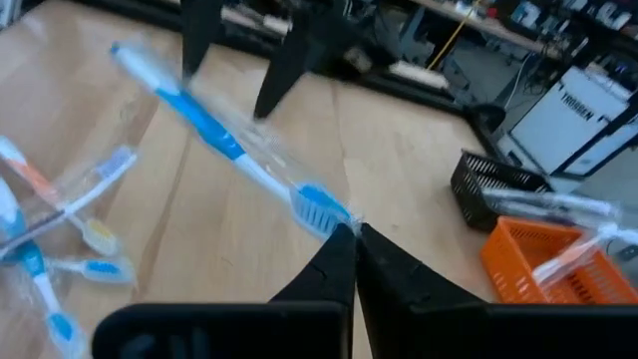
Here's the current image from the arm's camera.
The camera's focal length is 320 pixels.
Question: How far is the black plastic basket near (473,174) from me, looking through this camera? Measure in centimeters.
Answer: Its depth is about 42.4 cm.

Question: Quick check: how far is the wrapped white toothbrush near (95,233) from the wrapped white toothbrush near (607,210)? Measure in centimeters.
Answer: Roughly 57.5 cm.

